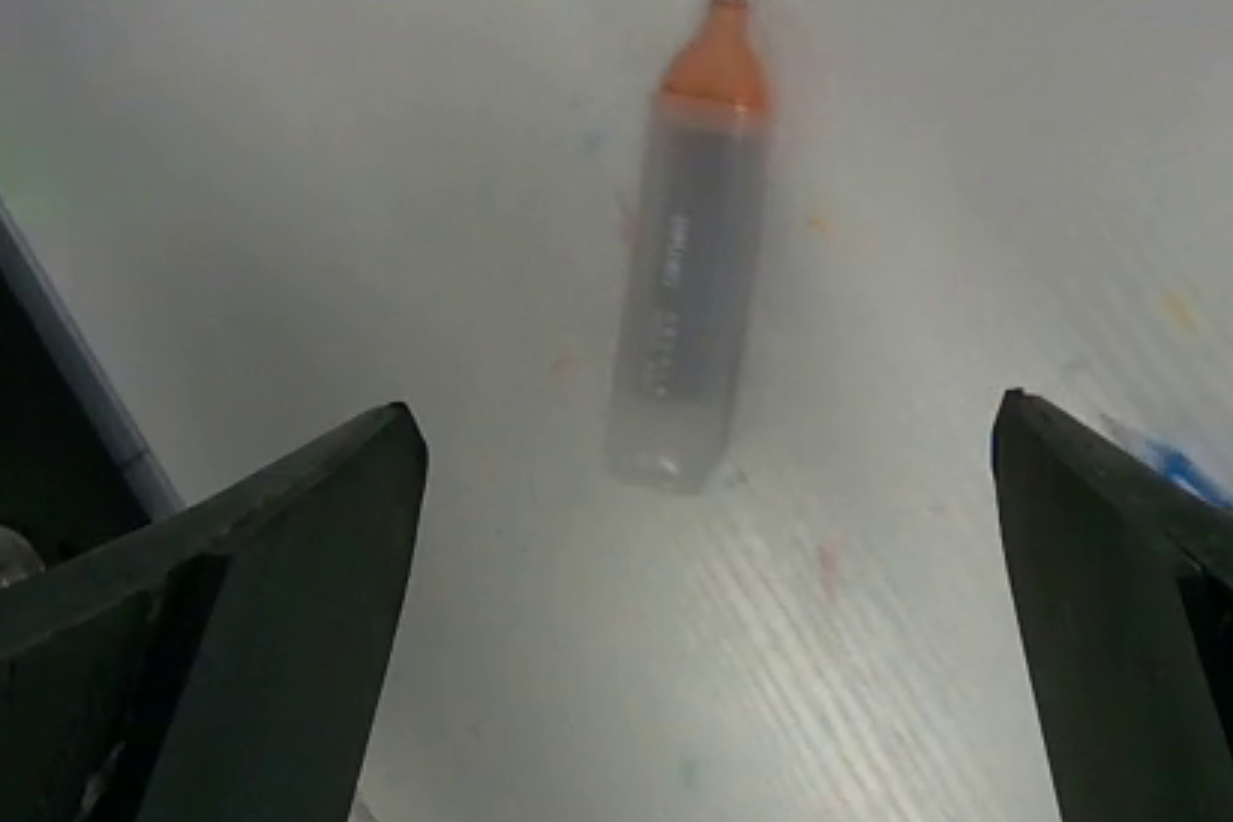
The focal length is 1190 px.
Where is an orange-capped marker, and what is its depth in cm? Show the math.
Position in the image: (697, 223)
Edge pixels: (636, 221), (758, 238)
Span in pixels = sqrt((758 - 636)**2 + (238 - 221)**2) = 123 px
Physical span ~ 2.5 cm
Depth = focal length * physical span / span in pixels = 1190 * 2.5 / 123 = 24.2 cm
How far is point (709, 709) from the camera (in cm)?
24.8
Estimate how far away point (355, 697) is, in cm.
12.4
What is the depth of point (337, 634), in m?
0.12
